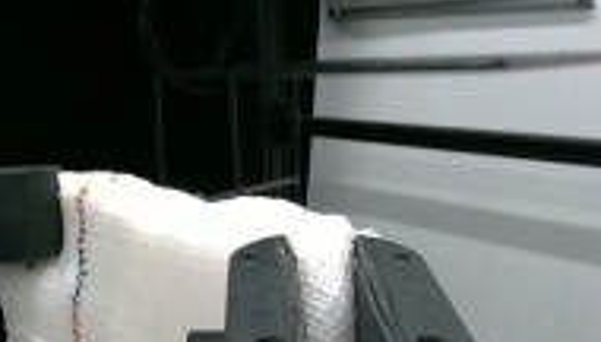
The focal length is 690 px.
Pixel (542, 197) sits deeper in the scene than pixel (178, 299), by 4.4ft.
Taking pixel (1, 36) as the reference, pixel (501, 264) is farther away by 0.9ft.
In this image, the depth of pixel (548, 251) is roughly 4.8ft.
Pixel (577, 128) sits 4.5ft from the camera.
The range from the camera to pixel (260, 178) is 5.1ft.
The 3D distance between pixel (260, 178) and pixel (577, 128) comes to 2.1ft.
